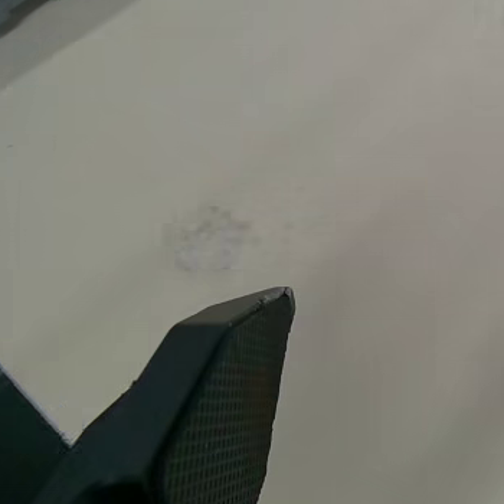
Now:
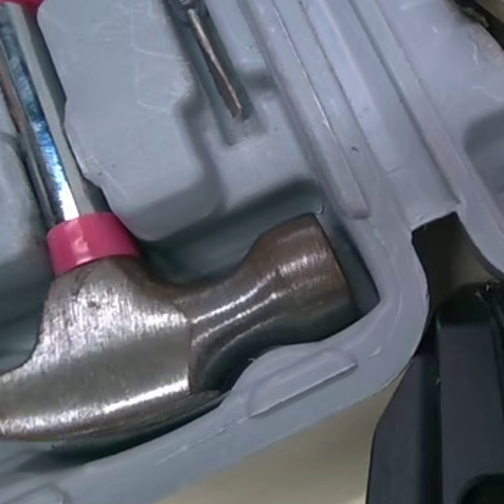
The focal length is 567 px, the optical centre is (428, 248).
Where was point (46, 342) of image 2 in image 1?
out of view
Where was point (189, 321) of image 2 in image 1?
out of view
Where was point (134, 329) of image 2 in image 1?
out of view
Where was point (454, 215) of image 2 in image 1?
out of view
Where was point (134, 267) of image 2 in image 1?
out of view
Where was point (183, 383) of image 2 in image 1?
out of view
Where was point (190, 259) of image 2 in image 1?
out of view
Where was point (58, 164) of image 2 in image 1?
out of view
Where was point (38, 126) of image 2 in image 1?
out of view
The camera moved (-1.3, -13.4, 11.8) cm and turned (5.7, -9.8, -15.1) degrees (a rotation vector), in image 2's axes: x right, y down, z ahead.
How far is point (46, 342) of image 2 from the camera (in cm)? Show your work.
Same point in image 1: out of view, so can't triangulate
Depth by eye ≈ 8.2 cm
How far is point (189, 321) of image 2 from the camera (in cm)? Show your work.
Same point in image 1: out of view, so can't triangulate
Depth by eye ≈ 8.5 cm
